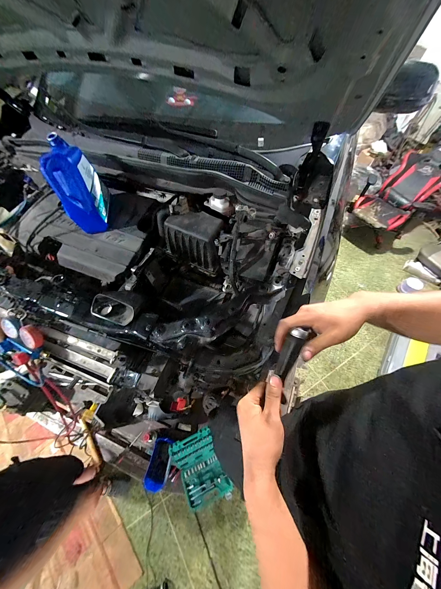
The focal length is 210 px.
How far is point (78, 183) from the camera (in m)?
0.711
